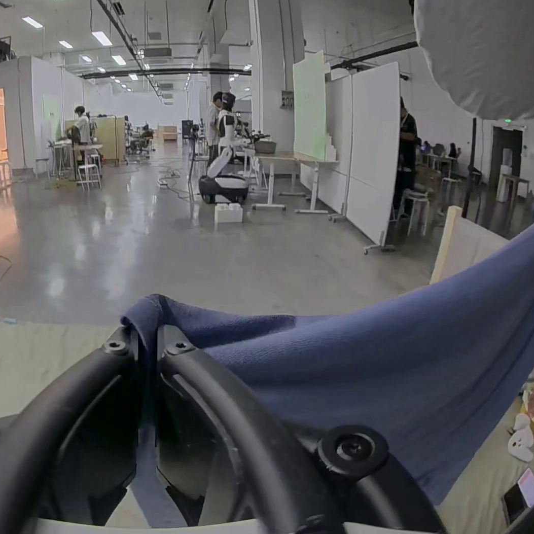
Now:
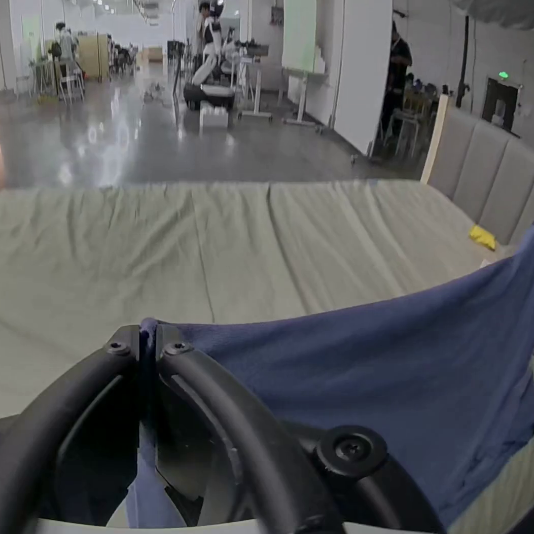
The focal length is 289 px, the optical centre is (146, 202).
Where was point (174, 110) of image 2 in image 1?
[189, 201]
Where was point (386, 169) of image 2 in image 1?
[399, 255]
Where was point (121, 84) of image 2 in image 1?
[137, 168]
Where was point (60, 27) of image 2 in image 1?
[79, 111]
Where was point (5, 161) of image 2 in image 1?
[24, 252]
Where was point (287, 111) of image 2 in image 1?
[300, 198]
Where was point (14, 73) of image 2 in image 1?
[34, 153]
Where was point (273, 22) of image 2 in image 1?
[284, 106]
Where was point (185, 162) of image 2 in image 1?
[201, 262]
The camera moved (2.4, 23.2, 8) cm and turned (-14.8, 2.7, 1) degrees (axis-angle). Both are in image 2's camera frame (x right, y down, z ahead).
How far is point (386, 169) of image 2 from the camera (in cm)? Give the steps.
Match in image 1: (399, 255)
Lens distortion: too large to triangulate
Depth by eye ≈ 221.4 cm
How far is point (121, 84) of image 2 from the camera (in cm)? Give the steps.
Match in image 1: (137, 168)
Lens distortion: too large to triangulate
Depth by eye ≈ 593.2 cm
